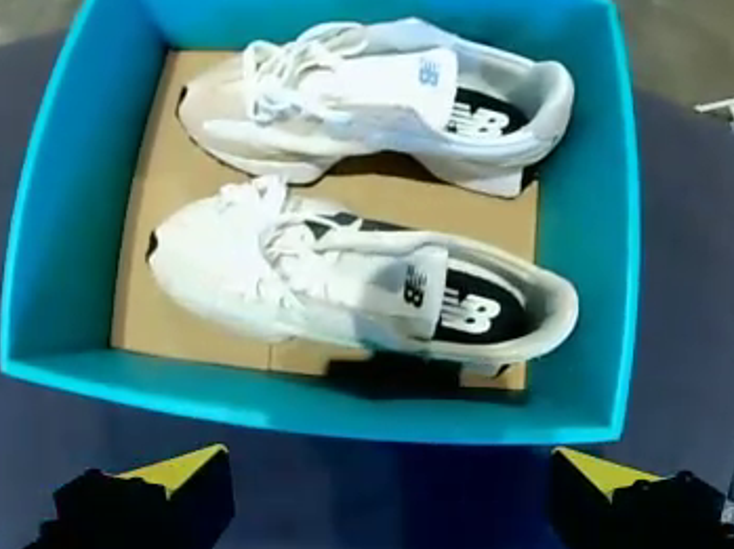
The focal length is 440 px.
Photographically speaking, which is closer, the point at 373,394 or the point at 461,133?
the point at 373,394

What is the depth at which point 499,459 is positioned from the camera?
13.48 inches

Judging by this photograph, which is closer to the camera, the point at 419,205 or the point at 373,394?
the point at 373,394

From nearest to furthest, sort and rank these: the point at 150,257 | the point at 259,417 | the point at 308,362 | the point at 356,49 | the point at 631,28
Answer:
the point at 259,417 → the point at 356,49 → the point at 150,257 → the point at 308,362 → the point at 631,28

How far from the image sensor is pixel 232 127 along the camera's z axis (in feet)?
0.95

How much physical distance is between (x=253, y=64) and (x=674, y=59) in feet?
5.87

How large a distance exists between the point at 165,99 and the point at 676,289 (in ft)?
1.72

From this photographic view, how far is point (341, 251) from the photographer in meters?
0.25

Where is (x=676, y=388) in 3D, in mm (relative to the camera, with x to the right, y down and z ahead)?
(312, 113, 358)

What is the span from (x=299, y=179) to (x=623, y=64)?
25.3 cm

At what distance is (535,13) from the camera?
0.27 m

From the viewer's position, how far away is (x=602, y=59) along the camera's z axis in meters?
0.25

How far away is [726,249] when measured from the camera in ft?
1.24

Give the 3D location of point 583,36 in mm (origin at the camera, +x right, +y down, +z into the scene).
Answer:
(160, -183, 272)

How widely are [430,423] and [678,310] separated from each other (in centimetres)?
32.2

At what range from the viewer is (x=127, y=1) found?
26.1cm

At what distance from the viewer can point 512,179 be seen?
13.05 inches

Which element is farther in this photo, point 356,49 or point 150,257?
point 150,257

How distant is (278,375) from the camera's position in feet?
1.05

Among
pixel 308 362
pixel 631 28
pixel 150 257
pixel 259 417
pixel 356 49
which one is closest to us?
pixel 259 417

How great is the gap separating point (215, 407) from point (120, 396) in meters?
0.05

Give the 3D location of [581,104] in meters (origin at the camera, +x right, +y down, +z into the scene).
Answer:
(0.157, -0.128, 0.284)

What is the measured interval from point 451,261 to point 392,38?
15.5 centimetres
